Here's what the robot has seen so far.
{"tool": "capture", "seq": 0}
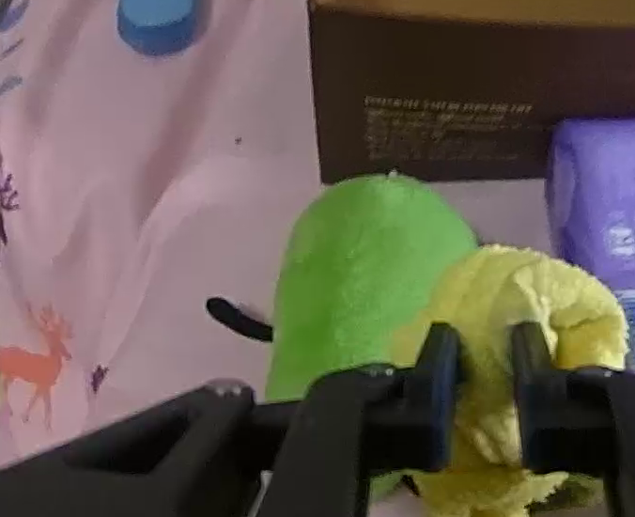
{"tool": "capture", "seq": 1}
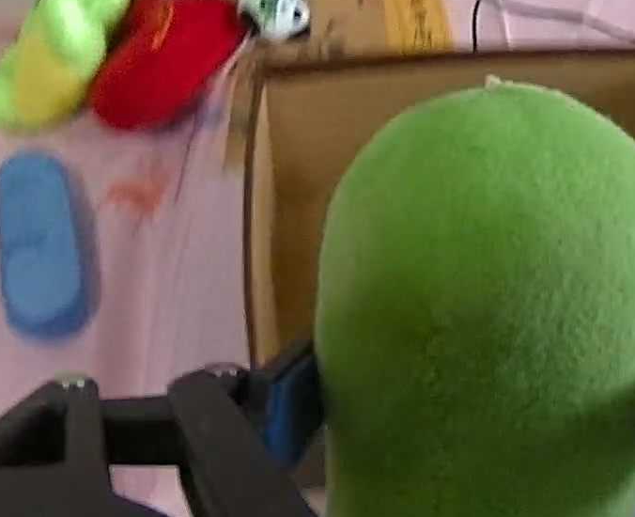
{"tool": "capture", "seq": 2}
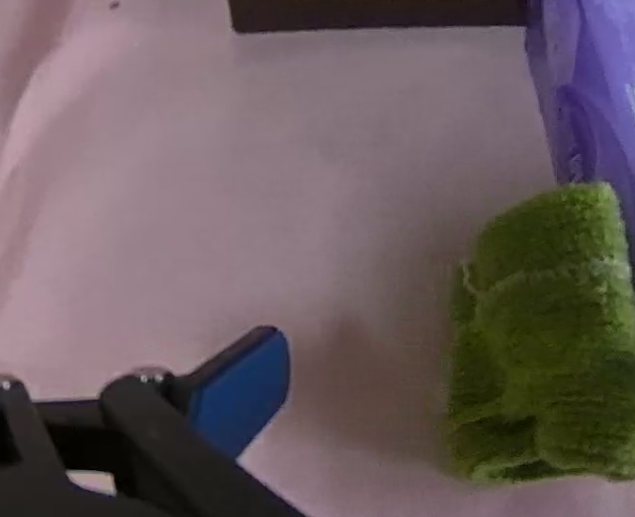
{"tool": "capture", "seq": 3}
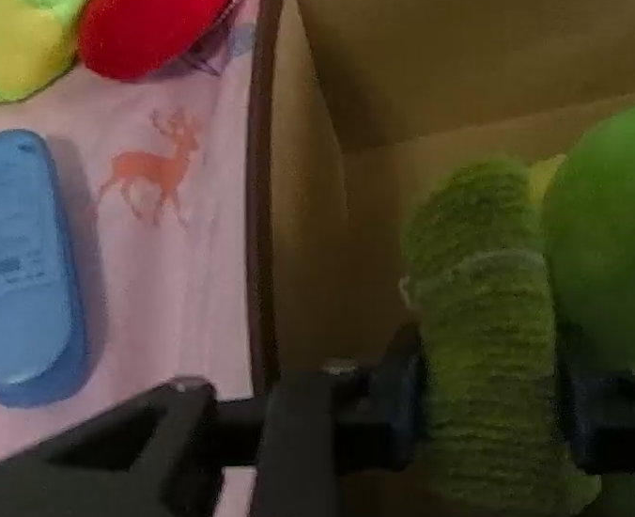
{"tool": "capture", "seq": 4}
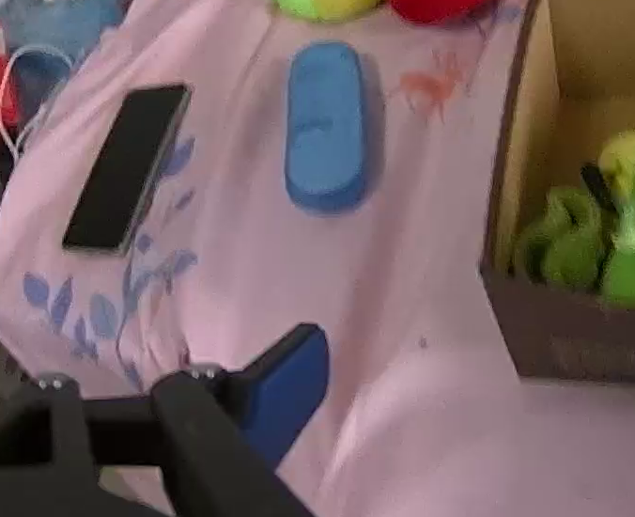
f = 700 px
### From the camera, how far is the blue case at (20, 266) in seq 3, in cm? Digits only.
28.9

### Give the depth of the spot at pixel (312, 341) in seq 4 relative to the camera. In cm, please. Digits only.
13.5

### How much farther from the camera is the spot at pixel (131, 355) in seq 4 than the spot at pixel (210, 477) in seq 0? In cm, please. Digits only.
39.8

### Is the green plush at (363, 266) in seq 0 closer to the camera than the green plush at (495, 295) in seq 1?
Nope

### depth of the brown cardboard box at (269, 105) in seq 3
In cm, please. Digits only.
18.2

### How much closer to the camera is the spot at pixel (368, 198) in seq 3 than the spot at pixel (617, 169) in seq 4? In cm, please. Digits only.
6.0

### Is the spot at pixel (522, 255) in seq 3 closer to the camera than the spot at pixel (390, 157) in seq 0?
Yep

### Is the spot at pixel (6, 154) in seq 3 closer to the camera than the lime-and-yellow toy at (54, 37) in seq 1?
Yep

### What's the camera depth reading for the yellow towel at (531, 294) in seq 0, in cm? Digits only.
13.2

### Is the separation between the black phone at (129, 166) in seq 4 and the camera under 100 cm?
Yep

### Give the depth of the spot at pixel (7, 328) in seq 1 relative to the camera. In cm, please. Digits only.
41.0

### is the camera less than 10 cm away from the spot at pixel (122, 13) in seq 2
Nope

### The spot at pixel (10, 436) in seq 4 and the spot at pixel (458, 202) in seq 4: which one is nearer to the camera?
spot at pixel (10, 436) in seq 4

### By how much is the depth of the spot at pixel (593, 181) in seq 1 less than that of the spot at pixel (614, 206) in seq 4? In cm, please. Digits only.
21.3

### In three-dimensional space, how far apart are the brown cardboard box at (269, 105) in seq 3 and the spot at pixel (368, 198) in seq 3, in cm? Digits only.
10.5

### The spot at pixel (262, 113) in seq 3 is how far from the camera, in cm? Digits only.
17.7

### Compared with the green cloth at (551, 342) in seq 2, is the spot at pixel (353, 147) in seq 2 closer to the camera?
Nope

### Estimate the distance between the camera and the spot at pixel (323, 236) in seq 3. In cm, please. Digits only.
22.4

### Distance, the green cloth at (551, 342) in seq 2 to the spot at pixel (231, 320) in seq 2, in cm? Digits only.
10.4

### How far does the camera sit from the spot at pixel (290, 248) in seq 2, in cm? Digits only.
22.2

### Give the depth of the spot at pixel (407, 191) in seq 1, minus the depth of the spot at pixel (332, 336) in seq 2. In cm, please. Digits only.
-10.1

